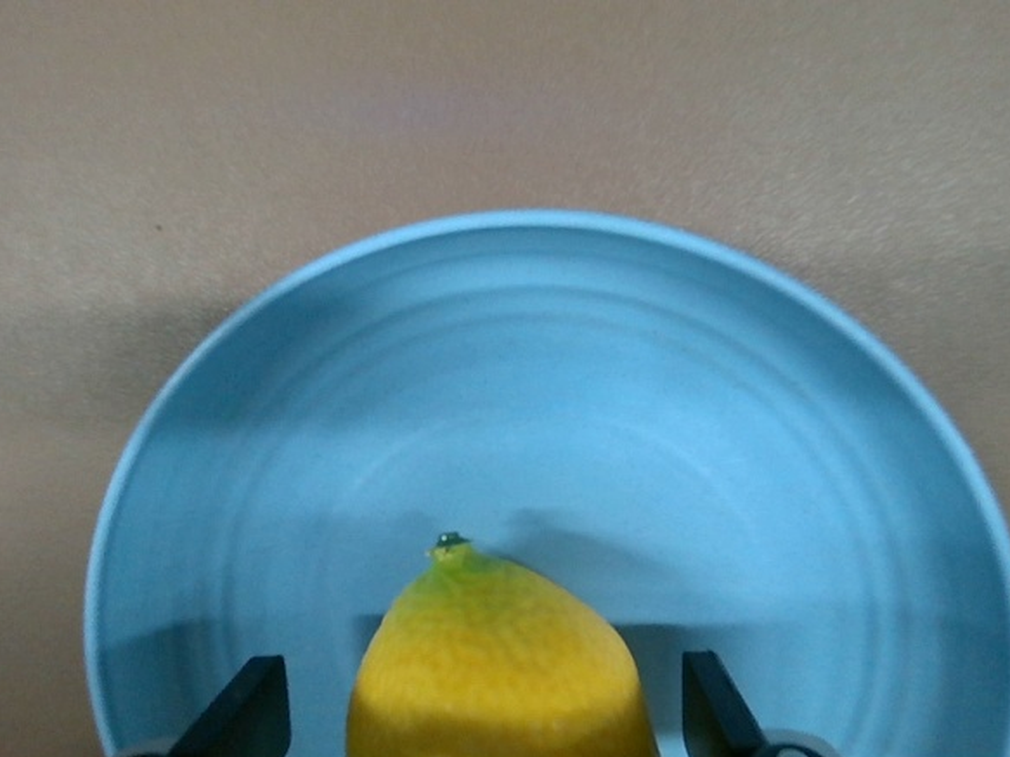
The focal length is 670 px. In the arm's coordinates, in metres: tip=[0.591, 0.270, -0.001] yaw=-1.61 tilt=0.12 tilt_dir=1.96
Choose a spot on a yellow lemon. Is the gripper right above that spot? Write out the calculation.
Yellow lemon: pixel (492, 693)
Going straight down, the gripper lands at: (490, 650)
Gap right in the picture ≈ 0.009 m
Gap up in the picture ≈ 0.021 m, after correcting for the viewing angle (in raw pixels, the point is below the landing spot)
Picture right, in the arm's axes = (cos(yaw), sin(yaw)) = (cos(-1.61), sin(-1.61)) = (-0.039, -0.999)
Picture up, in the arm's axes = (-sin(yaw), cos(yaw)) = (0.999, -0.039)
Move = gap right · picture right + gap up · picture up = 0.009 · (-0.039, -0.999) + 0.021 · (0.999, -0.039) = (0.021, -0.010) m
New position = tip + move = (0.591, 0.270) + (0.021, -0.010) = (0.612, 0.260) m
Distance to move = √(0.021² + (-0.010)²) = 0.023 m
Lined up (within 0.02 m)? 0.023 ≥ 0.02, so no
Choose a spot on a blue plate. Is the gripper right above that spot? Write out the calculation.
Blue plate: pixel (666, 433)
Going straight down, the gripper lands at: (490, 650)
Gap right in the picture ≈ 0.042 m
Gap up in the picture ≈ 0.058 m
Picture right, in the arm's axes = (cos(yaw), sin(yaw)) = (cos(-1.61), sin(-1.61)) = (-0.039, -0.999)
Picture up, in the arm's axes = (-sin(yaw), cos(yaw)) = (0.999, -0.039)
Move = gap right · picture right + gap up · picture up = 0.042 · (-0.039, -0.999) + 0.058 · (0.999, -0.039) = (0.056, -0.044) m
New position = tip + move = (0.591, 0.270) + (0.056, -0.044) = (0.647, 0.226) m
Distance to move = √(0.056² + (-0.044)²) = 0.071 m
Lined up (within 0.02 m)? 0.071 ≥ 0.02, so no
